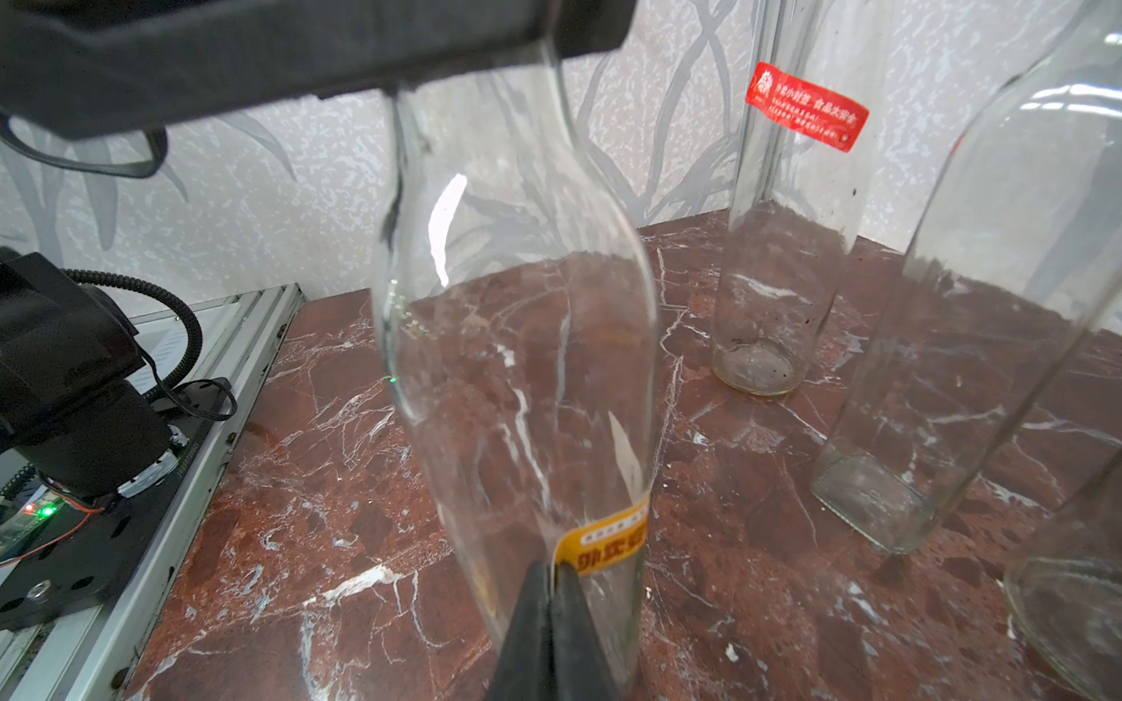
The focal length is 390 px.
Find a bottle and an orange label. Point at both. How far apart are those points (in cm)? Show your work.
Bottle: at (804, 169), depth: about 22.2 cm
Orange label: at (796, 103), depth: about 21.0 cm
Offset in the image plane: about 3.0 cm
Depth offset = 22.2 - 21.0 = 1.2 cm
Distance = sqrt(offset in the image plane^2 + depth offset^2) = sqrt(3.0^2 + 1.2^2) = 3.2 cm
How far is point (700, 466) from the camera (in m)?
0.26
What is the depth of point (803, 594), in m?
0.20
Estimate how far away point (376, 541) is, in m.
0.24
